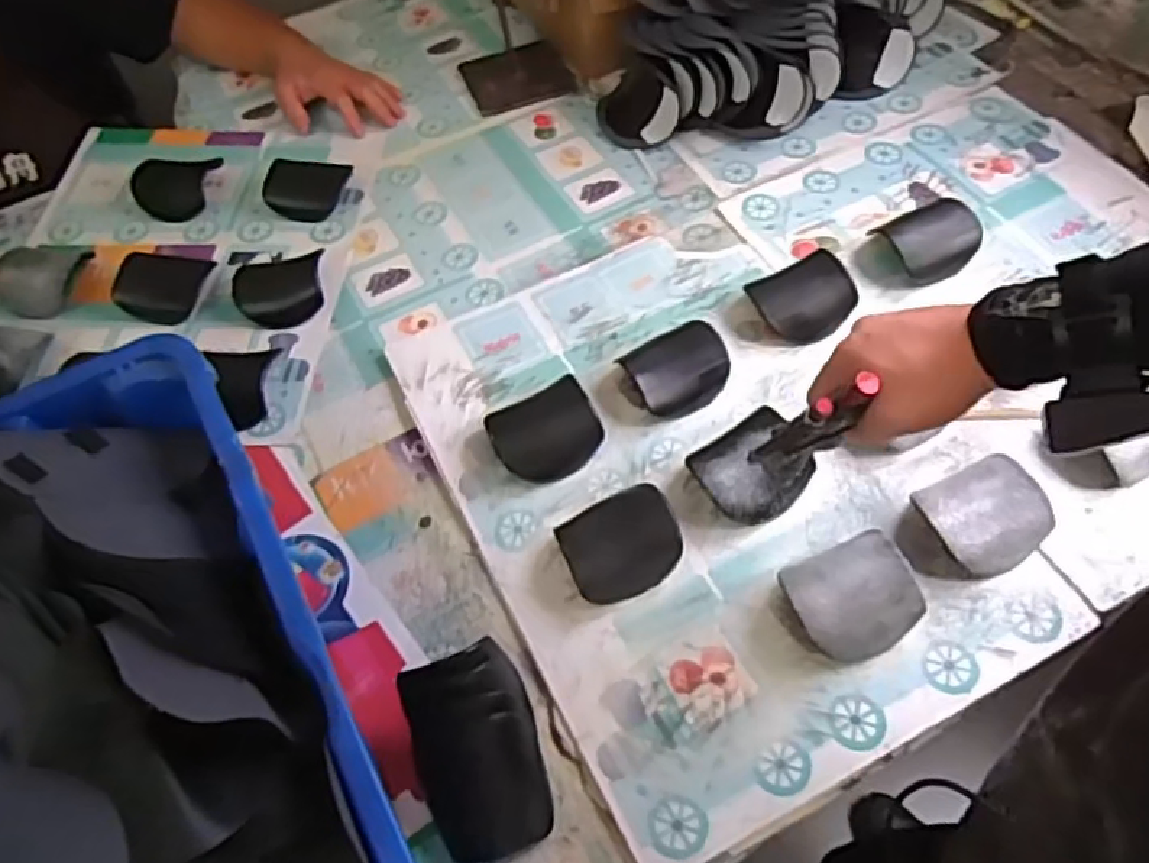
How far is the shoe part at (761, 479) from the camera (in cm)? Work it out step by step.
Opposite edges: (702, 488), (787, 423)
True span ≈ 8.9 cm
Span in the image = √((787 − 702)² + (488 − 423)²) = 107 px
Focal length ≈ 840 px
Distance = focal length × true span ÷ span in the image = 840 × 8.9 ÷ 107 = 69.9 cm
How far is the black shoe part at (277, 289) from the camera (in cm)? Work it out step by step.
Opposite edges: (231, 289), (322, 289)
True span ≈ 9.4 cm
Span in the image = 322 − 231 = 91 px
Distance = focal length × true span ÷ span in the image = 840 × 9.4 ÷ 91 = 86.8 cm
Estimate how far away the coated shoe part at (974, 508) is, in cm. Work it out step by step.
Opposite edges: (950, 474), (1017, 566)
True span ≈ 8.9 cm
Span in the image = √((1017 − 950)² + (566 − 474)²) = 114 px
Distance = focal length × true span ÷ span in the image = 840 × 8.9 ÷ 114 = 65.6 cm
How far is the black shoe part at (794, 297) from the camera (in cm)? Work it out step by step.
Opposite edges: (763, 321), (851, 277)
True span ≈ 9.4 cm
Span in the image = √((851 − 763)² + (321 − 277)²) = 98 px
Distance = focal length × true span ÷ span in the image = 840 × 9.4 ÷ 98 = 80.6 cm
